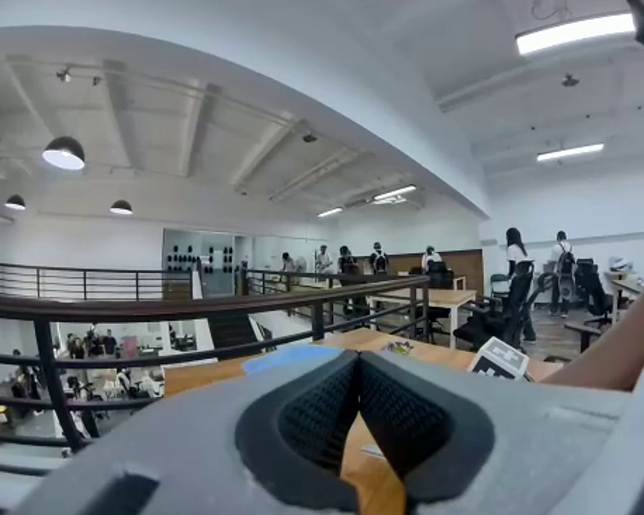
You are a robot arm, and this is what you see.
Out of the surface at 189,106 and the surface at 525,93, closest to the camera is the surface at 525,93.
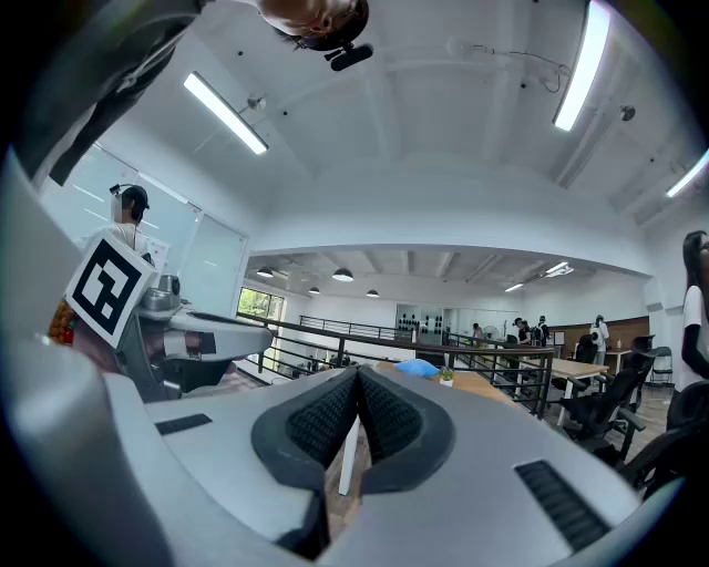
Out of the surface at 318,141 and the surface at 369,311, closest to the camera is the surface at 318,141.
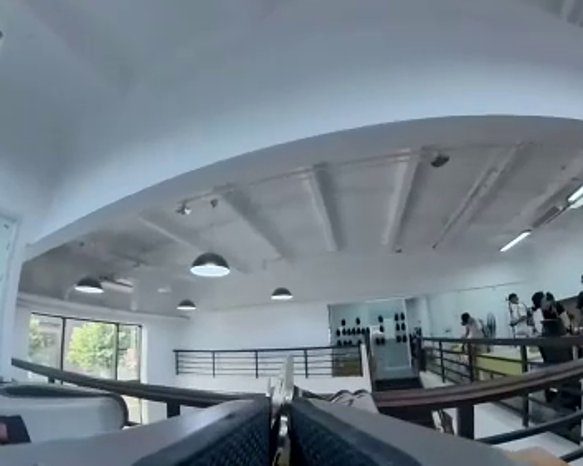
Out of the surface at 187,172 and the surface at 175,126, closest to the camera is the surface at 187,172.
